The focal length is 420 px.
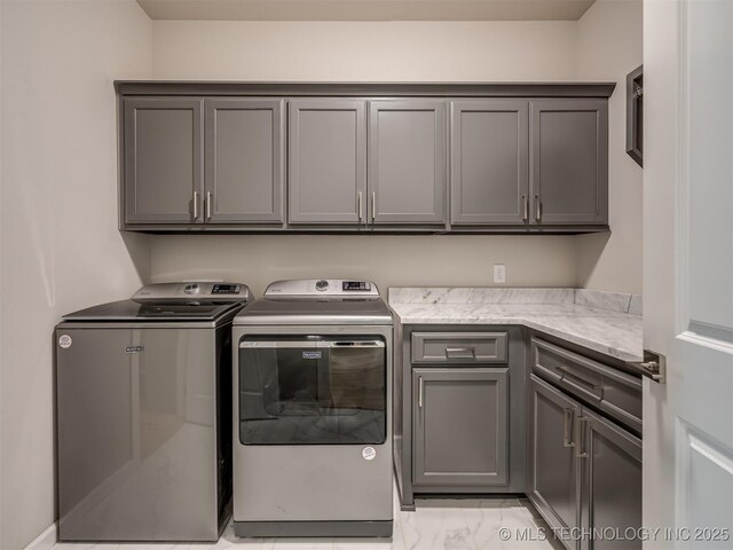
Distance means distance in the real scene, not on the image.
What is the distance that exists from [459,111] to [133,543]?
2609 millimetres

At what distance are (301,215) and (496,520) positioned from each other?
1799 mm

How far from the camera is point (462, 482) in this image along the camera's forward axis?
6.61ft

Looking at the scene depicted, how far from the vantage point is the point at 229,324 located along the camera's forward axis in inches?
78.7

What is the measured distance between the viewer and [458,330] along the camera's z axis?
6.62 ft

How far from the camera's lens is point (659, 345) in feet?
2.95

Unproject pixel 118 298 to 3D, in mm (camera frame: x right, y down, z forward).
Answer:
(-1348, 128, 2264)

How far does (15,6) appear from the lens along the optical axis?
1568 millimetres

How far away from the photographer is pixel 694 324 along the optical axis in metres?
0.80

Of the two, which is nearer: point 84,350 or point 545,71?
point 84,350

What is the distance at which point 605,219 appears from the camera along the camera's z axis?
2303 mm

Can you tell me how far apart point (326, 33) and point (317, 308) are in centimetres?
180

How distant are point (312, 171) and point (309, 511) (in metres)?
1.68

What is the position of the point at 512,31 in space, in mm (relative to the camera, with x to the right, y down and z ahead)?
(929, -1549, 2650)

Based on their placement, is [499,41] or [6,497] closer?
[6,497]

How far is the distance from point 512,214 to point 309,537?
1.90 m

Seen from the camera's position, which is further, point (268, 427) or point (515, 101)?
point (515, 101)

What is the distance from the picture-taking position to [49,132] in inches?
68.9

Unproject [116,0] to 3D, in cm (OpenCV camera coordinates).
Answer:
(-134, -147, 223)

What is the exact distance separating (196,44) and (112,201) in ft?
3.85

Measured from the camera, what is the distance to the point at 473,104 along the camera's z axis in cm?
229
